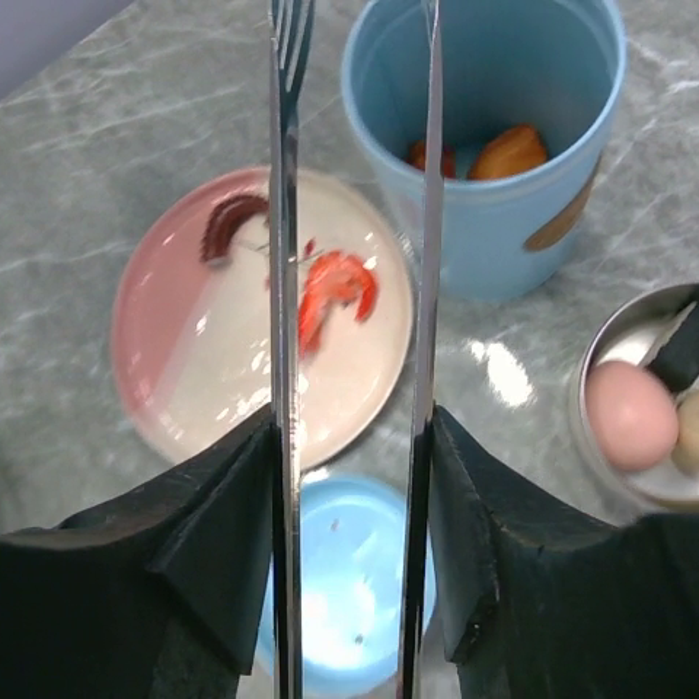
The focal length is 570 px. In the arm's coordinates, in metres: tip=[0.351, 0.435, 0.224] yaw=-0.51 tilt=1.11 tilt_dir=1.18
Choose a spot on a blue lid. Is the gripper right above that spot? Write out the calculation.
Blue lid: at (351, 513)
Going straight down, the gripper lands at: (443, 450)
Offset right in the image ~ -0.055 m
Offset up in the image ~ -0.037 m
Image right, in the arm's axes = (cos(yaw), sin(yaw)) = (cos(-0.51), sin(-0.51)) = (0.873, -0.488)
Image up, in the arm's axes = (-sin(yaw), cos(yaw)) = (0.488, 0.873)
Move = offset right * image right + offset up * image up = -0.055 * (0.873, -0.488) + (-0.037) * (0.488, 0.873) = (-0.066, -0.005) m
Target = tip + move = (0.351, 0.435) + (-0.066, -0.005) = (0.285, 0.430) m
Distance to move = sqrt((-0.066)**2 + (-0.005)**2) = 0.066 m
Lined up (within 0.02 m)? 0.066 >= 0.02, so no
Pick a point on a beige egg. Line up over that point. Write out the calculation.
Beige egg: at (629, 407)
Going straight down, the gripper lands at: (443, 450)
Offset right in the image ~ 0.099 m
Offset up in the image ~ 0.018 m
Image right, in the arm's axes = (cos(yaw), sin(yaw)) = (cos(-0.51), sin(-0.51)) = (0.873, -0.488)
Image up, in the arm's axes = (-sin(yaw), cos(yaw)) = (0.488, 0.873)
Move = offset right * image right + offset up * image up = 0.099 * (0.873, -0.488) + 0.018 * (0.488, 0.873) = (0.095, -0.033) m
Target = tip + move = (0.351, 0.435) + (0.095, -0.033) = (0.446, 0.402) m
Distance to move = sqrt(0.095**2 + (-0.033)**2) = 0.101 m
Lined up before moving (within 0.02 m)? 0.101 >= 0.02, so no
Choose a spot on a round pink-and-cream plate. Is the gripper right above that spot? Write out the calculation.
Round pink-and-cream plate: at (190, 335)
Going straight down, the gripper lands at: (443, 450)
Offset right in the image ~ -0.167 m
Offset up in the image ~ 0.076 m
Image right, in the arm's axes = (cos(yaw), sin(yaw)) = (cos(-0.51), sin(-0.51)) = (0.873, -0.488)
Image up, in the arm's axes = (-sin(yaw), cos(yaw)) = (0.488, 0.873)
Move = offset right * image right + offset up * image up = -0.167 * (0.873, -0.488) + 0.076 * (0.488, 0.873) = (-0.109, 0.148) m
Target = tip + move = (0.351, 0.435) + (-0.109, 0.148) = (0.242, 0.583) m
Distance to move = sqrt((-0.109)**2 + 0.148**2) = 0.184 m
Lined up (within 0.02 m)? 0.184 >= 0.02, so no
